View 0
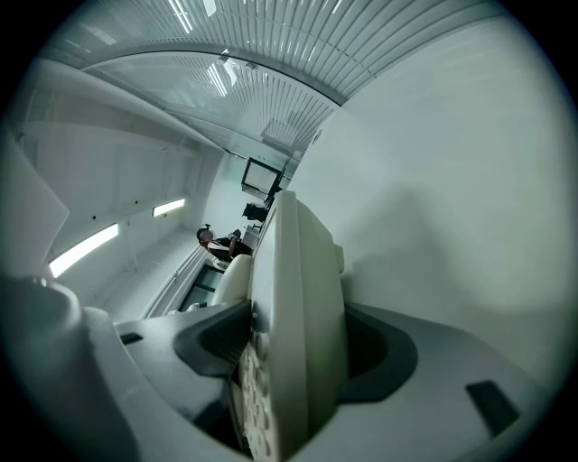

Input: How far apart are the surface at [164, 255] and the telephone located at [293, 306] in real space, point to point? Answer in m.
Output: The distance from the surface at [164, 255] to the telephone located at [293, 306] is 4.22 m.
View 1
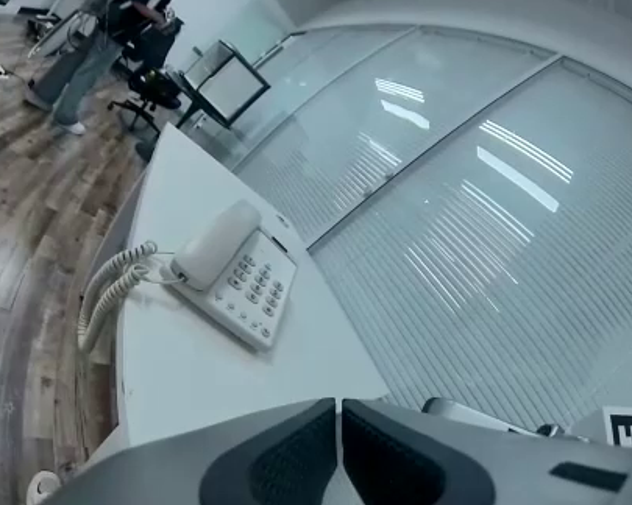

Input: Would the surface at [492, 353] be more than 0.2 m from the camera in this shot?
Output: Yes
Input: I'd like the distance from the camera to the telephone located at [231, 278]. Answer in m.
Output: In camera coordinates, the telephone located at [231, 278] has a depth of 0.30 m.
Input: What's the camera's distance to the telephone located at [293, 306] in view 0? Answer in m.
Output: The range from the camera to the telephone located at [293, 306] in view 0 is 0.06 m.
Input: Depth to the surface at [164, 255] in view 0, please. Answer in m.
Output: From the lens, the surface at [164, 255] in view 0 is about 2.75 m away.
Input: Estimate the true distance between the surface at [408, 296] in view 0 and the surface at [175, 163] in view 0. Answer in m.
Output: Measured point to point, the surface at [408, 296] in view 0 and the surface at [175, 163] in view 0 are 4.45 m apart.
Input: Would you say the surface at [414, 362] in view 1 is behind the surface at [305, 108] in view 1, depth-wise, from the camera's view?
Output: No
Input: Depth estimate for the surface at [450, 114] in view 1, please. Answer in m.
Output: The surface at [450, 114] in view 1 is at a depth of 0.85 m.
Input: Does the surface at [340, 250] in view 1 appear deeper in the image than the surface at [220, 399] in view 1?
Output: Yes
